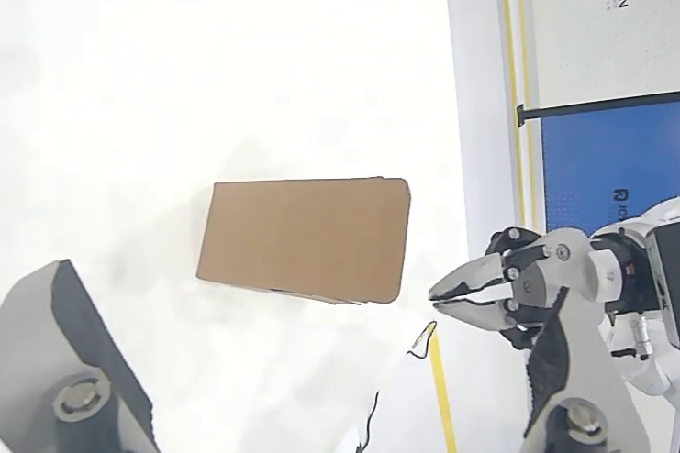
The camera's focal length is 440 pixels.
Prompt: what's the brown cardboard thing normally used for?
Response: packing or holding things

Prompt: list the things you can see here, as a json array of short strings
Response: ["brown cardboard box", "white table", "gripper fingers", "another robot gripper", "yellow lines", "blue panel", "thin dark cord"]

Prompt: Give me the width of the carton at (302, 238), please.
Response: 0.080 m.

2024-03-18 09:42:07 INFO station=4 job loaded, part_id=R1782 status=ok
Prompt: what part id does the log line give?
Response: R1782

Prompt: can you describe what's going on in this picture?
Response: a brown cardboard box sits on a bright white surface, seen from between two gripper fingers at the bottom edge. another robot gripper reaches in from the right. behind it there are yellow lines and a blue panel.

